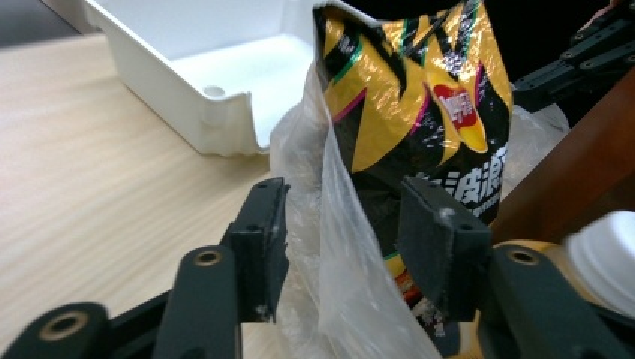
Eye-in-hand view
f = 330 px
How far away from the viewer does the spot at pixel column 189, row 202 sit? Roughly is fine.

26 cm

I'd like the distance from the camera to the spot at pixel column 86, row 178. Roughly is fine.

26 cm

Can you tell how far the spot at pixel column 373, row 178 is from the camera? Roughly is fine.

15 cm

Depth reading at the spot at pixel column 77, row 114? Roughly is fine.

30 cm

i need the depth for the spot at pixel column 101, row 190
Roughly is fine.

25 cm

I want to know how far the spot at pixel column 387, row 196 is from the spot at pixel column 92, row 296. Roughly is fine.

19 cm

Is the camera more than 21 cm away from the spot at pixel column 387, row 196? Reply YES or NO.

NO

